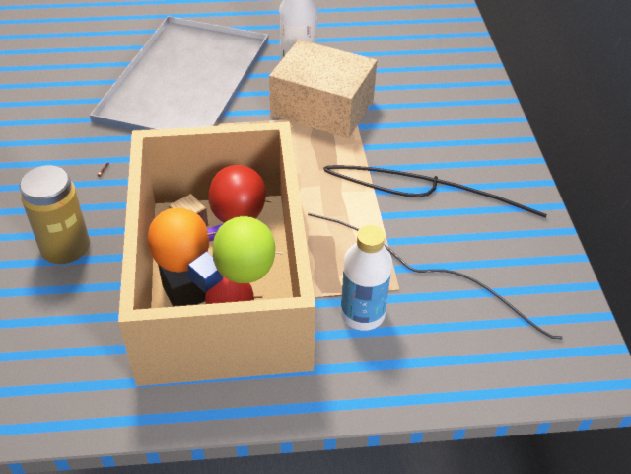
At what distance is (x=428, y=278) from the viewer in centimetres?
99.0

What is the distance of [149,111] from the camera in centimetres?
120.0

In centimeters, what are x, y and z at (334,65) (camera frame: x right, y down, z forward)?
(2.9, -25.6, 116.6)

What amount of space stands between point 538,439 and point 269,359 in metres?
0.870

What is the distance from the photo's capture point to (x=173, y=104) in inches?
47.75

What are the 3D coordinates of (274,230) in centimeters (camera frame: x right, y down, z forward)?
(-5.4, -0.8, 103.5)

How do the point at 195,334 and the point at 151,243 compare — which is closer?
the point at 195,334

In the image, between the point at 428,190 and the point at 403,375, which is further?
the point at 428,190

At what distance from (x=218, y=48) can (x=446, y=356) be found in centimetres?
68.9

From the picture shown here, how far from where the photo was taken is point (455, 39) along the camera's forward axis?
136.0cm

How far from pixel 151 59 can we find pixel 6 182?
0.335m

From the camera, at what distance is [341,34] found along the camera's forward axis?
136.4 cm

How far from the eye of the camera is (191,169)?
1.026 meters

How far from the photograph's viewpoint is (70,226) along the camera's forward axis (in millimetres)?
953

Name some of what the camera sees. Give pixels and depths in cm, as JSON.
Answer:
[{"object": "bottle", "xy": [366, 279], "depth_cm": 86.5}, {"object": "tray", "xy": [181, 77], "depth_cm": 126.0}, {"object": "box", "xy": [322, 88], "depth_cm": 112.7}]

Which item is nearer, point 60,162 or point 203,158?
point 203,158

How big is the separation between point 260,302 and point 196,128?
0.293m

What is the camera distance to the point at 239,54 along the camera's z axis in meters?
1.306
